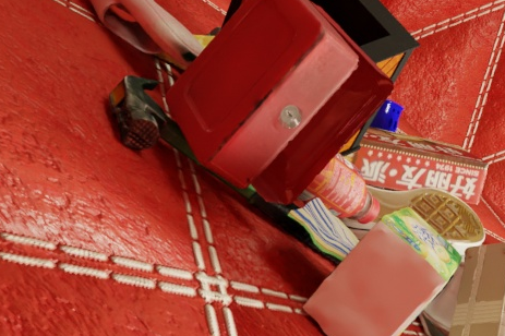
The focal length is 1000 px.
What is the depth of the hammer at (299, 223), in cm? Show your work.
Edge pixels: (112, 89), (343, 259)
Physical size across the line of sight ≈ 27.3 cm
Apparent size = √((343 − 112)² + (259 − 89)²) = 287 px
Distance from the camera = focal length × physical size ÷ apparent size = 1000 × 27.3 ÷ 287 = 95.1 cm
